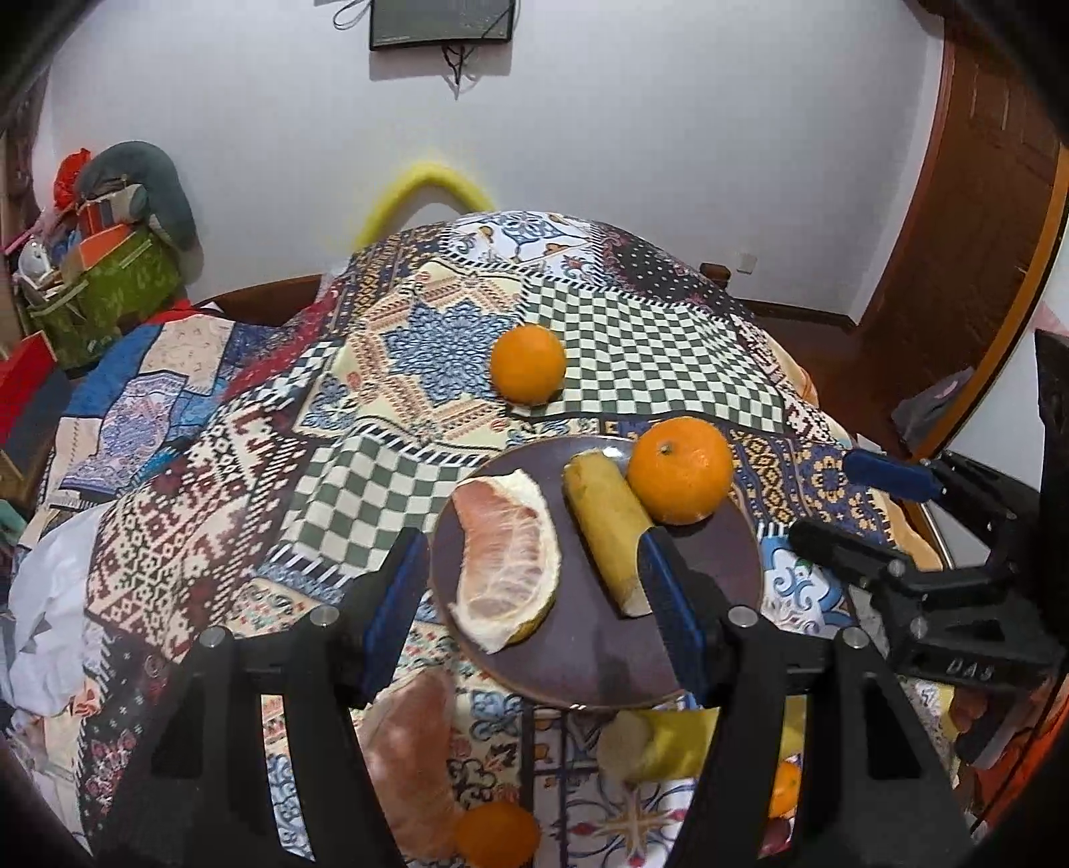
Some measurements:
Against the patterned patchwork cloth at 339,441, is the dark purple plate at 588,655 nearer to or farther from the camera? Reply closer or farther. closer
Is the 0.02m opening of the gripper wide enough for the peeled pomelo segment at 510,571? No
Compared with the patterned patchwork cloth at 339,441, which side is the peeled pomelo segment on in the image, left or right? right
Toward the patterned patchwork cloth at 339,441, does the dark purple plate at 588,655 need to move up or down in the image? up
On the image's horizontal axis, does the dark purple plate at 588,655 fall left or right of the patterned patchwork cloth at 339,441? right
